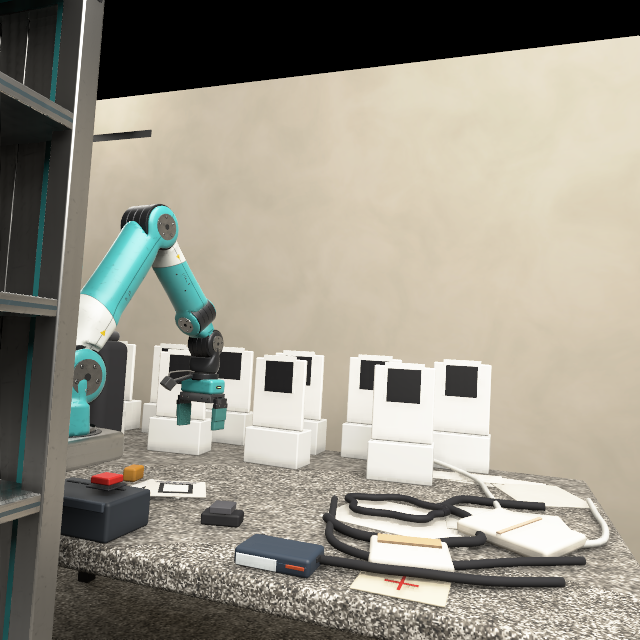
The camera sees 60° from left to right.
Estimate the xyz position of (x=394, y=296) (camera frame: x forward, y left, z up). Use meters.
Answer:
(2.692, -0.366, 0.115)

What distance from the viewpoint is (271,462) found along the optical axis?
1886 mm

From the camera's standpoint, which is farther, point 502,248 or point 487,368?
point 502,248

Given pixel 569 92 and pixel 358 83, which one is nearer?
pixel 569 92

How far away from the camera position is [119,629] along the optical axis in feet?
7.012

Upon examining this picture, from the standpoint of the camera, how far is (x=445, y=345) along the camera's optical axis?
8.513 ft

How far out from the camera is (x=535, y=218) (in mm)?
2506

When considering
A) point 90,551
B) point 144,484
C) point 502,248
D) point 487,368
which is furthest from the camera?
point 502,248

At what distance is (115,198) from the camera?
3.286 metres

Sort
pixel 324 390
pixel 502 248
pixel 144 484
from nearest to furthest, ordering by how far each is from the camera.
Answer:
pixel 144 484 → pixel 502 248 → pixel 324 390

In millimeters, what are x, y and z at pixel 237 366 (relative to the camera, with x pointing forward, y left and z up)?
(2319, 349, -197)

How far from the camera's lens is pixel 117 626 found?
2.159 meters

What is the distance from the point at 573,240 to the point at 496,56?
96.4cm

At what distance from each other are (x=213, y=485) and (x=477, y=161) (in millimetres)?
1922

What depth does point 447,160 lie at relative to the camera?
8.717 ft

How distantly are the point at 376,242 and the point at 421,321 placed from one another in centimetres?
45.7

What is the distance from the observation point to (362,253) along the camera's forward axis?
108.70 inches

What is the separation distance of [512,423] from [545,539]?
1370 millimetres

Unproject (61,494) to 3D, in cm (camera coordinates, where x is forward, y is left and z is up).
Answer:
(75.8, 35.7, -24.1)

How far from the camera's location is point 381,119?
278.1 centimetres

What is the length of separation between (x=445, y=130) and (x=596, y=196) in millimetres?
759

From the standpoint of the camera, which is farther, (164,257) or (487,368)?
(487,368)
